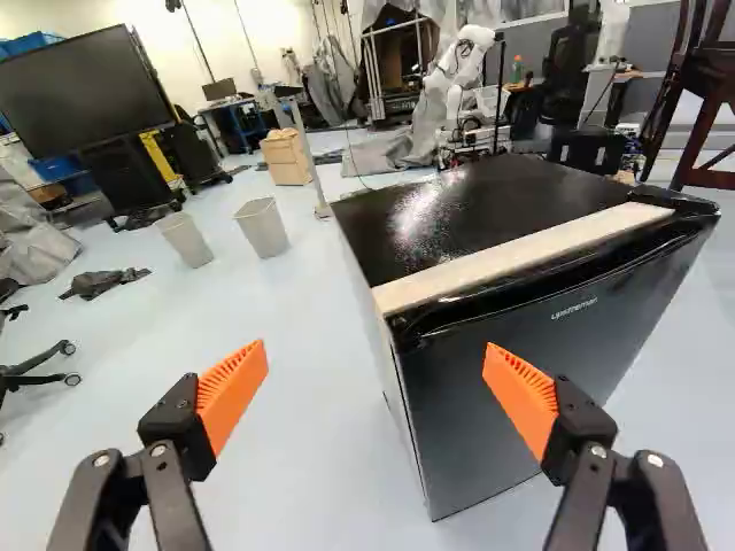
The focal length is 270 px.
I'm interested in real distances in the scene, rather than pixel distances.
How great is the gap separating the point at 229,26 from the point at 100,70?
4.671m

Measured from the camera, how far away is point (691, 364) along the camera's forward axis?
995mm

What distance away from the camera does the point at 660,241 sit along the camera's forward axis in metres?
0.351

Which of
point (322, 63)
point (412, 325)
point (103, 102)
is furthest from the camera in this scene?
point (322, 63)

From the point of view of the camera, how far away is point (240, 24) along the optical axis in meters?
5.746

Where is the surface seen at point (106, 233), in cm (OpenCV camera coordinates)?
(-377.4, -74.1, 370.0)

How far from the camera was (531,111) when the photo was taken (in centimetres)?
248.7

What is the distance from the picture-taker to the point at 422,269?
0.366 meters

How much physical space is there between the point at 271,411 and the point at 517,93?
3.104 m

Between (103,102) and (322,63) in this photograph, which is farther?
(322,63)

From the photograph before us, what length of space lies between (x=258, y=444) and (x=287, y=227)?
197.8 centimetres

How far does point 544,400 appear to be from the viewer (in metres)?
0.126

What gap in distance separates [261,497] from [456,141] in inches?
102.85

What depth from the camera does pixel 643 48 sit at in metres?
2.381

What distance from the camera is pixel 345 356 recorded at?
128.7cm

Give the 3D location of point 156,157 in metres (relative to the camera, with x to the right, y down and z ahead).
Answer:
(-3.437, -1.998, 4.156)

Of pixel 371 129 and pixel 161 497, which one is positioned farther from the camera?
pixel 371 129

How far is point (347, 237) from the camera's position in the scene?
1.543ft

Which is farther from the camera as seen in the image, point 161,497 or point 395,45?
point 395,45

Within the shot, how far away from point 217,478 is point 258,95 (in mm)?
7785

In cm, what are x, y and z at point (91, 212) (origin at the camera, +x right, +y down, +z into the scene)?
(-496.8, -128.2, 459.0)

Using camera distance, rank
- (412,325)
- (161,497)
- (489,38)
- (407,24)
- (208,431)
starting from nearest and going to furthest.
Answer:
1. (161,497)
2. (208,431)
3. (412,325)
4. (489,38)
5. (407,24)

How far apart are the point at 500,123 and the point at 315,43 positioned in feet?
24.627
